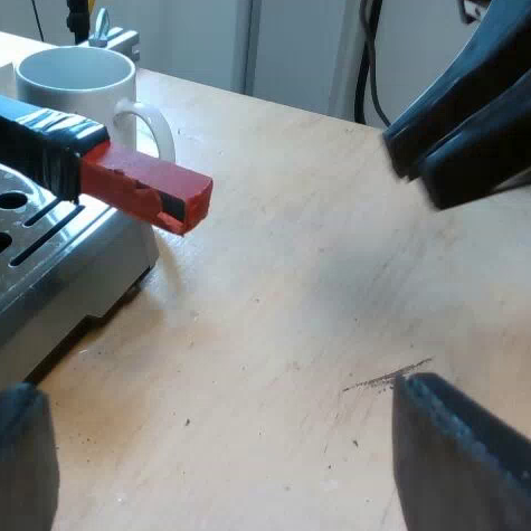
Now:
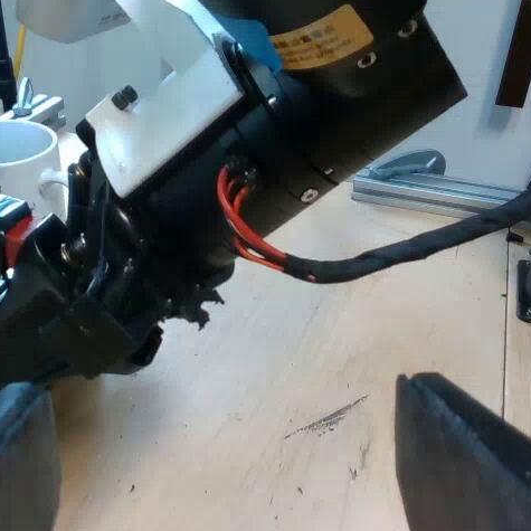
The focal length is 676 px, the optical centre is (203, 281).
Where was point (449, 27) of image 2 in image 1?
out of view
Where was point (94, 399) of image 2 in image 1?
[155, 333]
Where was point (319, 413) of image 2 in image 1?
[380, 370]
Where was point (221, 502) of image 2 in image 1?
[275, 446]
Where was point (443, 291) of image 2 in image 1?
[520, 260]
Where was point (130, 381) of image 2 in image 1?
[190, 320]
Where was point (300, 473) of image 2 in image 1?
[356, 426]
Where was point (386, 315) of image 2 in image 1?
[457, 279]
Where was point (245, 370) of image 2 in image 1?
[307, 320]
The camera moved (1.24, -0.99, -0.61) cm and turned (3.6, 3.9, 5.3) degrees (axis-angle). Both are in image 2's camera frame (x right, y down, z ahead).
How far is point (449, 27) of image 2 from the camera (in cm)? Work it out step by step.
Match in image 1: out of view, so can't triangulate
Estimated depth ≈ 94.2 cm
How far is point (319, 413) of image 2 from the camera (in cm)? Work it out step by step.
Match in image 1: (380, 370)
Lens distortion: small
Without the rotation = (380, 370) rotated by (-3.6, -3.9, -5.3) degrees = (342, 397)
Parallax in x = 342 - 319 = 23 px
Pixels from centre = 342 - 203 = 139 px
Depth = (focal length × move right - pixels from centre × move ahead) / parallax = (676 × 1.24 - 139 × (-0.61)) / 23 = (838.24 - (-84.79)) / 23 = 923.03 / 23 = 40.1 cm
